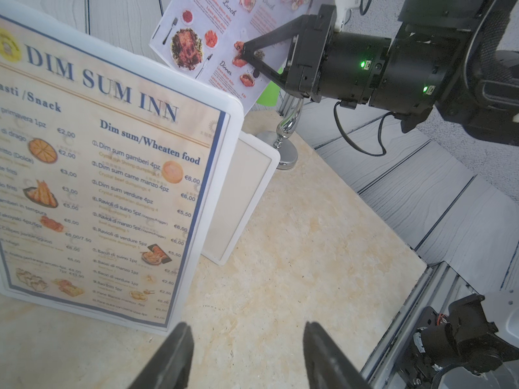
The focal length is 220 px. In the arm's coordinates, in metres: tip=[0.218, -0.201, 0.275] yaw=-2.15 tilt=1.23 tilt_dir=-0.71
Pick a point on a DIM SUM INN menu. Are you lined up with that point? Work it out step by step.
DIM SUM INN menu: at (95, 142)
Where the gripper would land if it went straight down: (175, 387)
Offset right in the picture ≈ -0.114 m
Offset up in the picture ≈ 0.129 m
Picture right, in the arm's axes = (cos(yaw), sin(yaw)) = (cos(-2.15), sin(-2.15)) = (-0.547, -0.837)
Picture up, in the arm's axes = (-sin(yaw), cos(yaw)) = (0.837, -0.547)
Move = offset right × picture right + offset up × picture up = -0.114 × (-0.547, -0.837) + 0.129 × (0.837, -0.547) = (0.170, 0.025) m
Goal = tip + move = (0.218, -0.201) + (0.170, 0.025) = (0.388, -0.176) m
Length of the move = √(0.170² + 0.025²) = 0.172 m
Lined up (within 0.02 m)? 0.172 ≥ 0.02, so no
